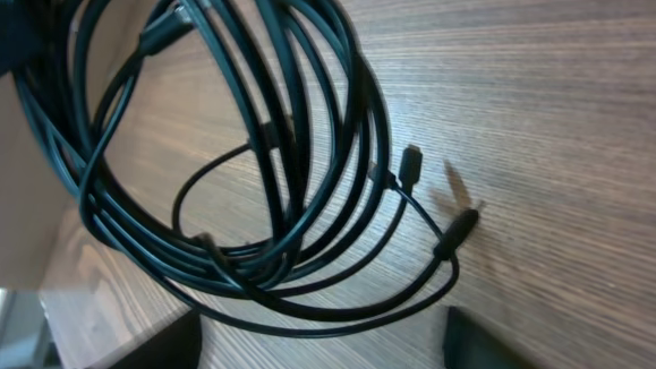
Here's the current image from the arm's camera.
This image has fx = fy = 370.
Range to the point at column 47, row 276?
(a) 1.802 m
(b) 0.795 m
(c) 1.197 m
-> (b)
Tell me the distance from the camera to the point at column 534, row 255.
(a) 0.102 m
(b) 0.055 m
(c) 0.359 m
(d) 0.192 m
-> (d)
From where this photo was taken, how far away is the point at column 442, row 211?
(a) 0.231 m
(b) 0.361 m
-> (a)
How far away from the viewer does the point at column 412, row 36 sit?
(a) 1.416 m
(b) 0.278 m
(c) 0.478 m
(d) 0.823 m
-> (b)
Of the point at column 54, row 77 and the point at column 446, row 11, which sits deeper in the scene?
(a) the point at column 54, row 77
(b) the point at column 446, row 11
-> (b)
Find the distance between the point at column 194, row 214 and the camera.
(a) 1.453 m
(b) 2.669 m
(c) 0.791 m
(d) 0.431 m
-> (d)
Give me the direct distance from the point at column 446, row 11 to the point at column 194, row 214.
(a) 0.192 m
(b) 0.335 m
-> (b)
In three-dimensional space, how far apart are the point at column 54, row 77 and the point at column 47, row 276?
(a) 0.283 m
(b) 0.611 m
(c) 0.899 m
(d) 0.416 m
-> (c)
